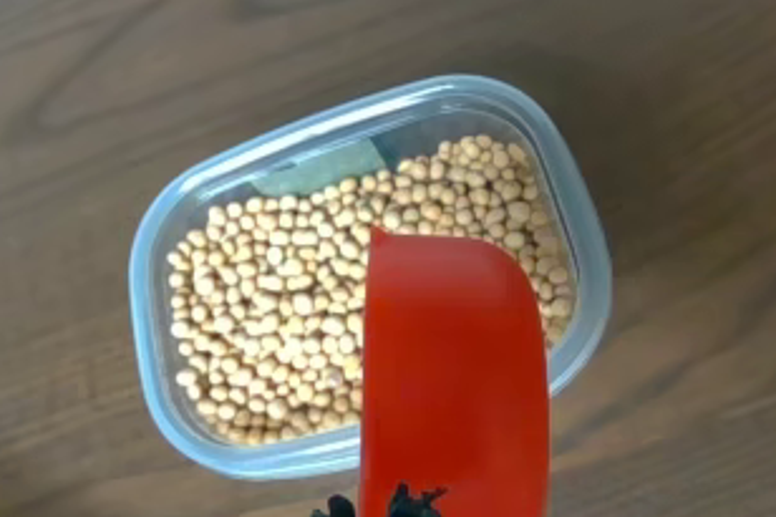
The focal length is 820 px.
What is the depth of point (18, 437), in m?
0.378
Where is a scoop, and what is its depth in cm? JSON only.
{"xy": [457, 392], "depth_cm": 11.3}
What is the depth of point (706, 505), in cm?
28.5
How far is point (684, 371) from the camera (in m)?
0.300
